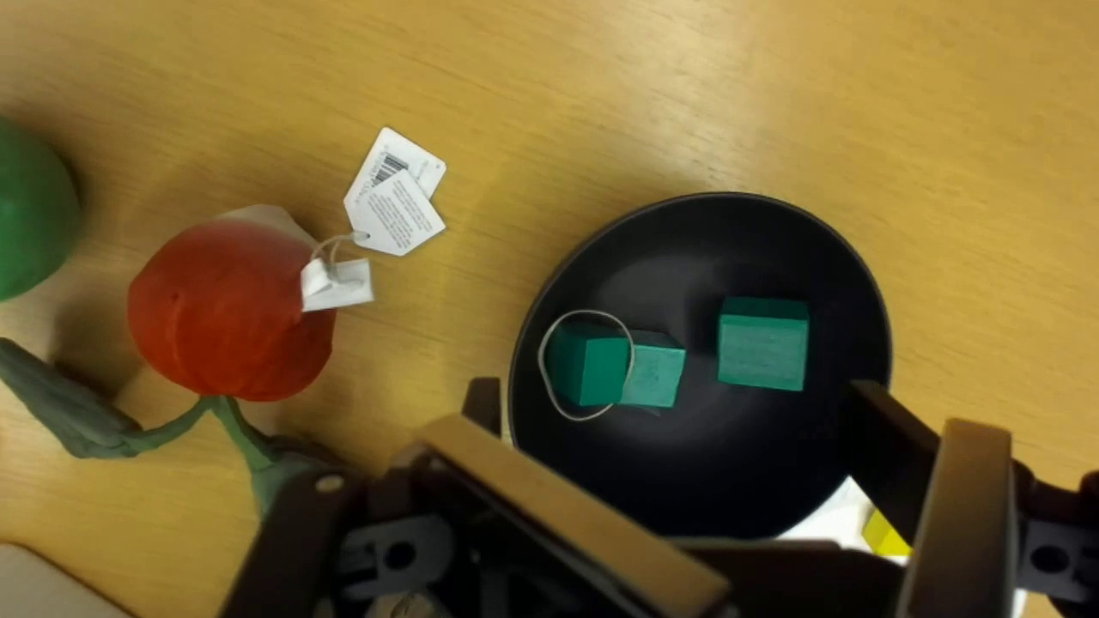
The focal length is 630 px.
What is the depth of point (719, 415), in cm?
33.8
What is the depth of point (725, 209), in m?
0.275
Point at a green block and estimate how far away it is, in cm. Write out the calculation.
Location: (761, 323)
Endpoints: (718, 339), (807, 346)
Apparent size = √((807 − 718)² + (346 − 339)²) = 89 px
Real size ≈ 4.0 cm
Depth = focal length × real size / apparent size = 630 × 4.0 / 89 = 28.3 cm
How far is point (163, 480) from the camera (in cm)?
31.7
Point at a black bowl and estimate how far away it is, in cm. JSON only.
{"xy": [719, 469], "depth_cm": 33.1}
